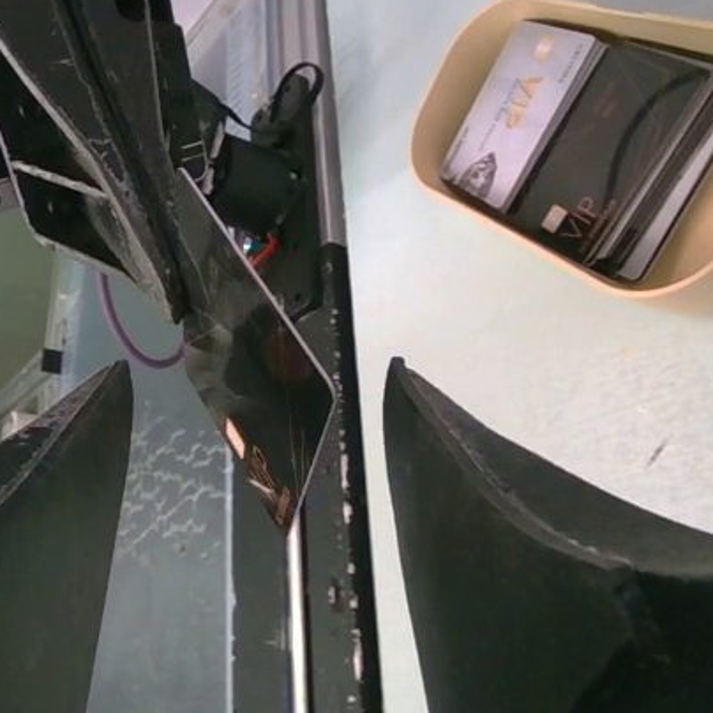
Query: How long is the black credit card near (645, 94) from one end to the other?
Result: 9.1 cm
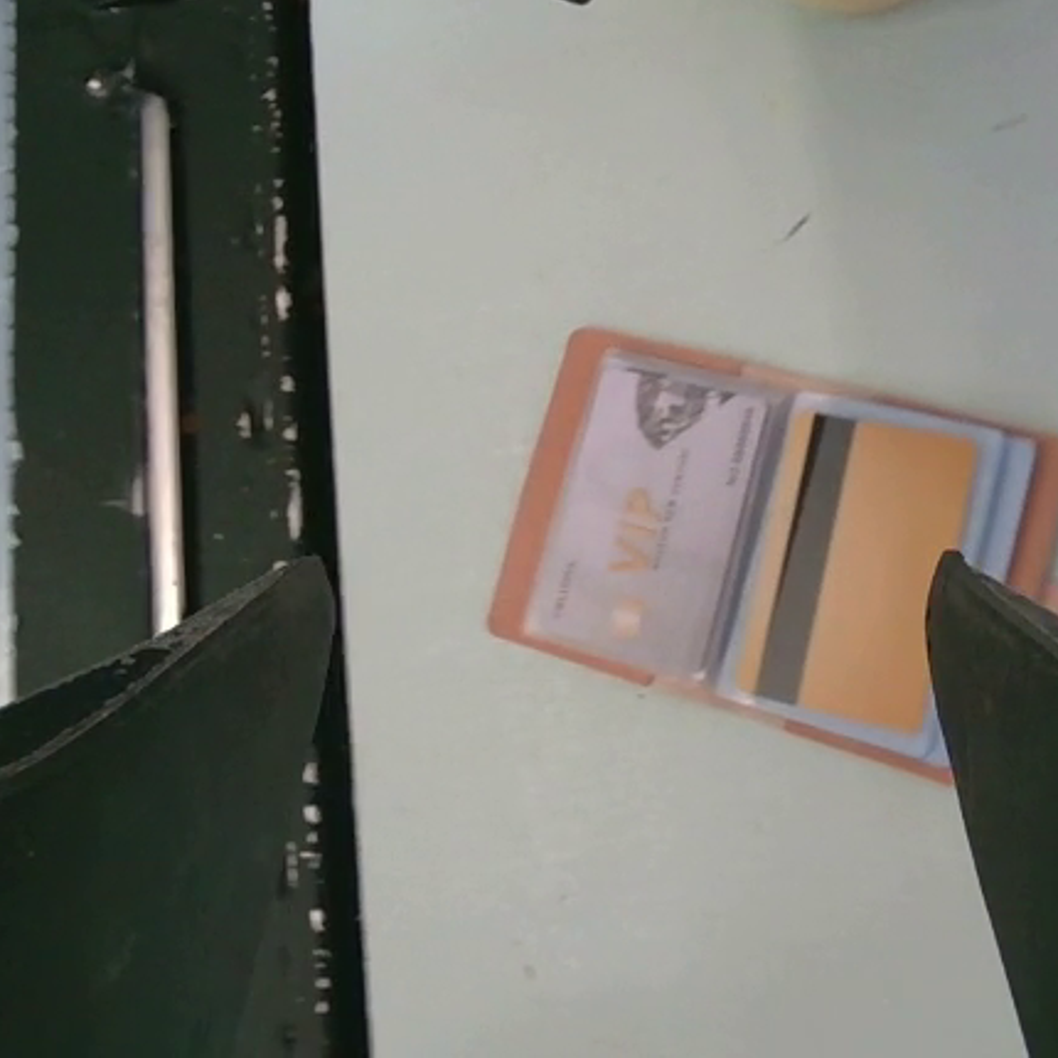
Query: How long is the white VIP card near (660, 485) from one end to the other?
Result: 9.3 cm
